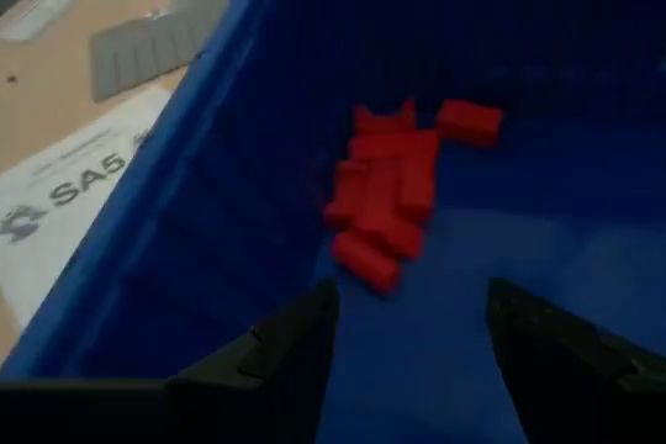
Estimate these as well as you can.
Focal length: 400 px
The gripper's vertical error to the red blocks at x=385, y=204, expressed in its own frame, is 5.1 cm down.
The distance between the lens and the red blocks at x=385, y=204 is 36.5 cm.
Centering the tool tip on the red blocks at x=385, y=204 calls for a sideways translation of 0.4 cm left.
